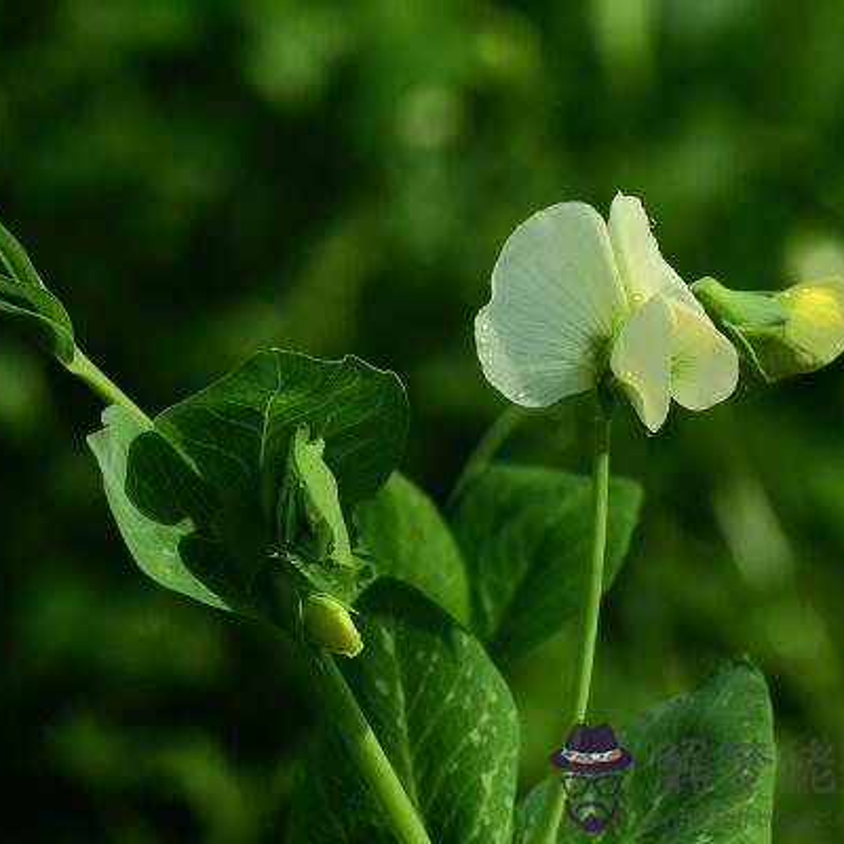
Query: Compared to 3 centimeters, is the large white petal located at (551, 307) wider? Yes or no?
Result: No.
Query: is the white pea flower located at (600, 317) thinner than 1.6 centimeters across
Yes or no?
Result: No.
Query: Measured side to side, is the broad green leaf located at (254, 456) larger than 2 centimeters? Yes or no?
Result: Yes.
